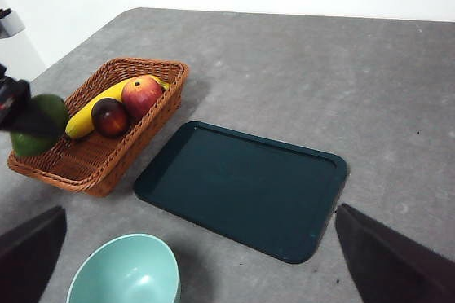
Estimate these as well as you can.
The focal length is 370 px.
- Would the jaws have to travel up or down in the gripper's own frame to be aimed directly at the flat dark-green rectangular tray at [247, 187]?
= down
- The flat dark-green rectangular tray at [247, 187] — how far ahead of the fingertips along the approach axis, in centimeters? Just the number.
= 32.3
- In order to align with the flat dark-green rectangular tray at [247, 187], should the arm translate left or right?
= right
